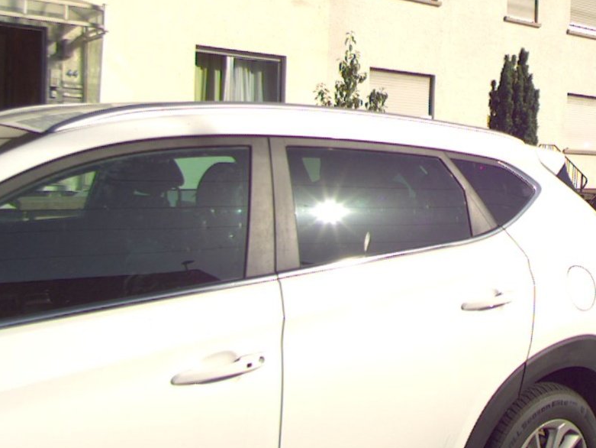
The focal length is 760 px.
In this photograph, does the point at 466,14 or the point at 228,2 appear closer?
the point at 228,2

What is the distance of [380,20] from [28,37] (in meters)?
5.84

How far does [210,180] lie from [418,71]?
1274 centimetres

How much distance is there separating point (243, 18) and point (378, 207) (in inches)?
414

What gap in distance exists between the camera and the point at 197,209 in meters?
2.18

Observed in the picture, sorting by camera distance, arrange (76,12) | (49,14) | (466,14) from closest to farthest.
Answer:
1. (49,14)
2. (76,12)
3. (466,14)

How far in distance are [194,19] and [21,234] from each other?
371 inches

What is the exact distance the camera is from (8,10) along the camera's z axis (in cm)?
995

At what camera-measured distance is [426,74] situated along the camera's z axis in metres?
14.6

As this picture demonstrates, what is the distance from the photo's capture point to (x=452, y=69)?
48.5 feet

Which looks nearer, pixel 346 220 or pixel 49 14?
pixel 346 220

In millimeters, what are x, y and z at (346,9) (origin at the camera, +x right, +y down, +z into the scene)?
(869, -3674, 13418)

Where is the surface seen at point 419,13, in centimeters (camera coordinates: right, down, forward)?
(233, -389, 1423)

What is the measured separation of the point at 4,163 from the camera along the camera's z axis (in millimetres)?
1949

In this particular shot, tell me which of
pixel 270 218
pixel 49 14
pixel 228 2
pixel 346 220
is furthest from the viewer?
pixel 228 2

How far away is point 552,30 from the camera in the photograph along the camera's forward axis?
52.7ft

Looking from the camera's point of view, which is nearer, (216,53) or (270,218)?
(270,218)

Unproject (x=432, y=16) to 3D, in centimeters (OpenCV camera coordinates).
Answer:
(261, -389, 1439)

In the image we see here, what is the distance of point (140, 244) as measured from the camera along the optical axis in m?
2.93

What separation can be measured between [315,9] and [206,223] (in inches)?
456

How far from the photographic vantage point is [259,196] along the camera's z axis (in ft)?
7.29

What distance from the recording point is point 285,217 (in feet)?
7.37

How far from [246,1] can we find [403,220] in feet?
34.6
